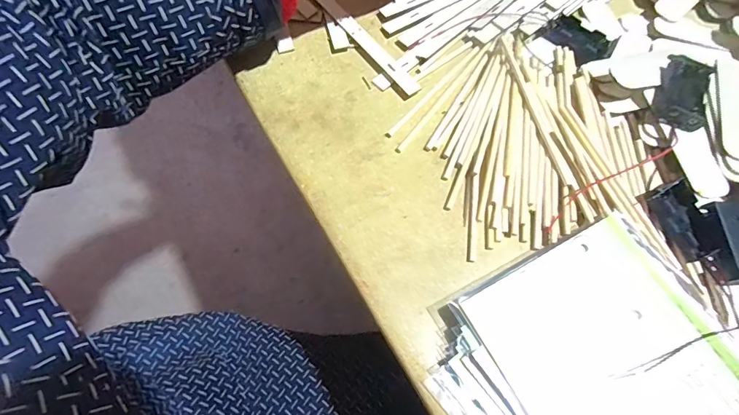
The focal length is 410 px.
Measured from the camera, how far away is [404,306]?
0.301 metres

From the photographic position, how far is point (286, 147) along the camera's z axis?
1.165 ft

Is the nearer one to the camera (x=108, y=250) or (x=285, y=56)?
(x=285, y=56)

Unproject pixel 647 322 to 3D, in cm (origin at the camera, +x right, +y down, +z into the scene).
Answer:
(18.7, 7.7, 27.5)

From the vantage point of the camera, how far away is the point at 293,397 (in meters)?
0.423

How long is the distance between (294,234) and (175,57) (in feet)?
2.585

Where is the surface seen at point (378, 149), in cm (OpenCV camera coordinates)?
(0.8, -5.0, 35.6)

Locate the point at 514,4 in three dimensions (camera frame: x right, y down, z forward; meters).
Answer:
(0.144, -0.200, 0.404)

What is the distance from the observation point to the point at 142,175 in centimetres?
113.2

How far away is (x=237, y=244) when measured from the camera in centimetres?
107.5

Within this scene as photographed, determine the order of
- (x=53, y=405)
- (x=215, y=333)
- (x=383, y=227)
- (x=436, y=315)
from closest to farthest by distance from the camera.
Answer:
1. (x=53, y=405)
2. (x=436, y=315)
3. (x=383, y=227)
4. (x=215, y=333)

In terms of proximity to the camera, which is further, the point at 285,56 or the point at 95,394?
the point at 285,56

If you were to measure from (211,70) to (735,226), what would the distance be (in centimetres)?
122.7

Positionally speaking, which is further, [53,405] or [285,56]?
[285,56]

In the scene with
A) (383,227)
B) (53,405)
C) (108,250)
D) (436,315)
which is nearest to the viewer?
(53,405)

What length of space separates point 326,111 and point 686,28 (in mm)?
356

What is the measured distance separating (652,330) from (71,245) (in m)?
1.215

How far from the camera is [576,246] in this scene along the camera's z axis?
0.296 metres

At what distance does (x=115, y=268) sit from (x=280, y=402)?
2.677ft

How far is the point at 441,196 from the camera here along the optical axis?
33.7 cm

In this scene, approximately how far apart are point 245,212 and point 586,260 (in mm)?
944

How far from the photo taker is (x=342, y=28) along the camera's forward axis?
0.399 meters

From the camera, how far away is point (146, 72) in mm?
308
